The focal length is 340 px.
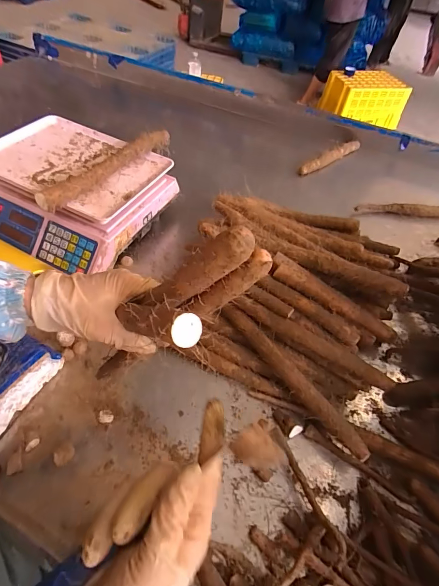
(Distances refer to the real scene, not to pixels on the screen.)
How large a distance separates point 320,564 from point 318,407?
168 millimetres

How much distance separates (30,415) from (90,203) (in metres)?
0.355

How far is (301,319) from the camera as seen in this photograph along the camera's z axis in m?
0.554

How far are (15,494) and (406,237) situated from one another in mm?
918

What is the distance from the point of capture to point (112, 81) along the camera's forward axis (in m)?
1.287

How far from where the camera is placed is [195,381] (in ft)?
1.786

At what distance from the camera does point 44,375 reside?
0.493 meters

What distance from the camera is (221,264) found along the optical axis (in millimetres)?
245

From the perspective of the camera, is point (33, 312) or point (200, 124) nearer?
point (33, 312)

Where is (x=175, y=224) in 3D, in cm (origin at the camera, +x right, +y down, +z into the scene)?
(-10.6, -16.8, 80.1)

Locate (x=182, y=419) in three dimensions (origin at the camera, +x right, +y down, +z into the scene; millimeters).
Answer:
(-55, 182, 506)

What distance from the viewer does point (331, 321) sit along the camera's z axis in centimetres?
54.0

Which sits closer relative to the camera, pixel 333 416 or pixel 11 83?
pixel 333 416

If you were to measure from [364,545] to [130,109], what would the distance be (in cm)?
150.7

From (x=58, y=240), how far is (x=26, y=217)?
0.285ft

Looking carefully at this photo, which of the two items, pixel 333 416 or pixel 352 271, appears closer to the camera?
pixel 333 416

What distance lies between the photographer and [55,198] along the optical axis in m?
0.532

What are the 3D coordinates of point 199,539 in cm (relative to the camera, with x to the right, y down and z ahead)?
(-1.4, 16.6, 24.3)

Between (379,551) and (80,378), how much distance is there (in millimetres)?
442

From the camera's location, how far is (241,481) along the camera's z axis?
0.466m

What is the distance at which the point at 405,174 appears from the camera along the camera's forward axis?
3.655ft

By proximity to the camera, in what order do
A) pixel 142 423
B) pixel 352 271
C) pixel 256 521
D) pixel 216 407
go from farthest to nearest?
pixel 352 271 > pixel 142 423 > pixel 256 521 > pixel 216 407

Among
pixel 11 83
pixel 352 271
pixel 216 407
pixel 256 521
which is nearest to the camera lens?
pixel 216 407
